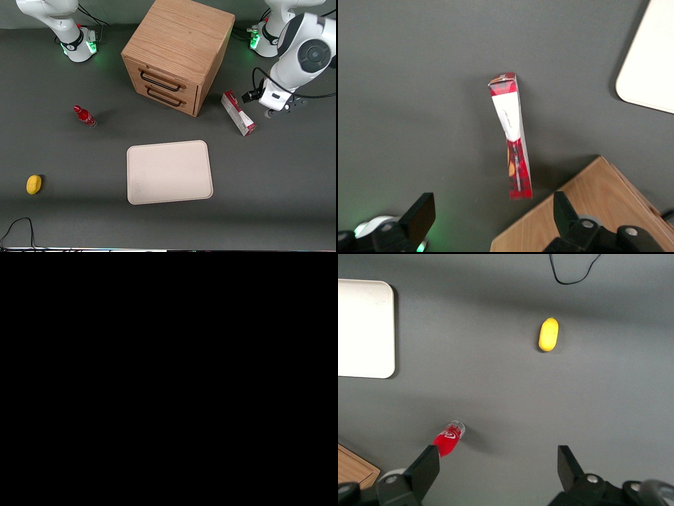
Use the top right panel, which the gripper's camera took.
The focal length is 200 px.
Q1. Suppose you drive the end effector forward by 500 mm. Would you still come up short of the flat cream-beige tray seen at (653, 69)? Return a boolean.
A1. false

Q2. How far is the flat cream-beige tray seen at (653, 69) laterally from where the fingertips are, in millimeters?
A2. right: 275 mm

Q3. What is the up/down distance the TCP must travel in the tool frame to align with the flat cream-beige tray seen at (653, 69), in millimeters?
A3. up: 124 mm

